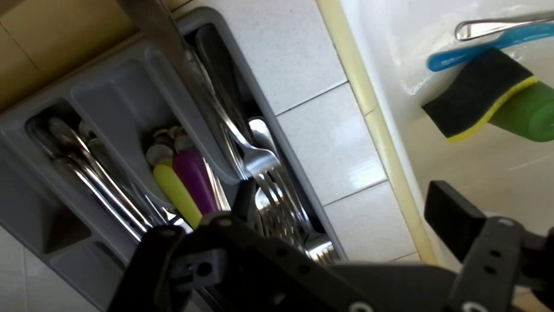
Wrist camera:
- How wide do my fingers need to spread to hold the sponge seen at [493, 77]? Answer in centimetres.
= 7.2
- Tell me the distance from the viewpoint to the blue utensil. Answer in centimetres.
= 40.7
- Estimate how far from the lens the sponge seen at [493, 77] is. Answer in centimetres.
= 39.5
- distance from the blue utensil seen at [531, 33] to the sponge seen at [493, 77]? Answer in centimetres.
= 8.3
